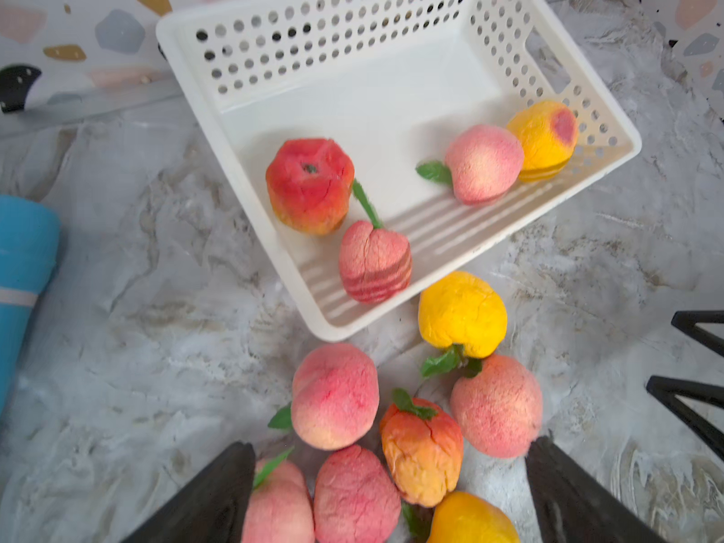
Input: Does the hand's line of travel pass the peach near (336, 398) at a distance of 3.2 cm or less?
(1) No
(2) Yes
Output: 1
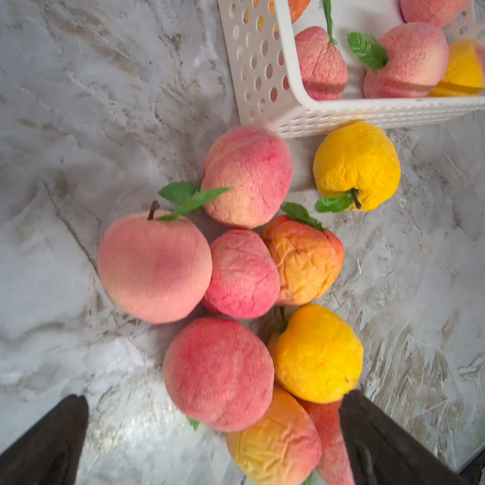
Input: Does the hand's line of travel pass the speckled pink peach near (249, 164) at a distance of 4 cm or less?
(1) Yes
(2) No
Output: 2
